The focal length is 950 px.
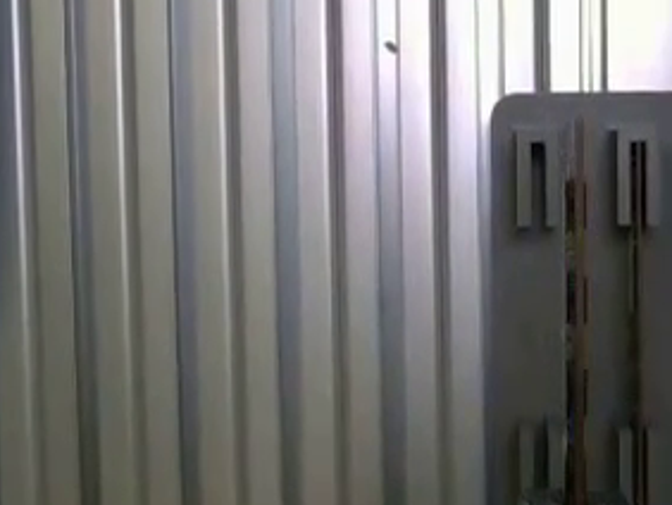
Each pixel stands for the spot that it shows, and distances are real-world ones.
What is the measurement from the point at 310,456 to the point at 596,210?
0.15 meters

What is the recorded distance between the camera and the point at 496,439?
35.6 cm

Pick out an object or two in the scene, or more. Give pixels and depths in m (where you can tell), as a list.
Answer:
- ram (575, 334)
- worktop (218, 241): 0.376 m

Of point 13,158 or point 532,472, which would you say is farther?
point 13,158

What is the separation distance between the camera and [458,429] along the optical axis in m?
0.36

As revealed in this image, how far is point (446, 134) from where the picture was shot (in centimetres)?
35.8

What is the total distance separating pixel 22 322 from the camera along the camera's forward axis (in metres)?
0.39

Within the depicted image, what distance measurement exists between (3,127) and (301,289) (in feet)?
0.43

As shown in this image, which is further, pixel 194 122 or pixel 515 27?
pixel 194 122

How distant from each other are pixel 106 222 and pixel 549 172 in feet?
0.56

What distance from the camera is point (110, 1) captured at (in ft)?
1.23

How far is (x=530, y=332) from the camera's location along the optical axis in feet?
1.15

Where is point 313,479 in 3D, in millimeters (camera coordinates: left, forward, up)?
(8, 376, -89)

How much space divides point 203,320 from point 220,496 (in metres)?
0.07

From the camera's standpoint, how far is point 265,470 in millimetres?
379

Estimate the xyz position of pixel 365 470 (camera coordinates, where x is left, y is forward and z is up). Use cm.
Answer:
(-1.2, 37.3, -8.5)

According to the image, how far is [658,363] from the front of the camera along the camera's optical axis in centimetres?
34.3

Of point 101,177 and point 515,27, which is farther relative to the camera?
point 101,177
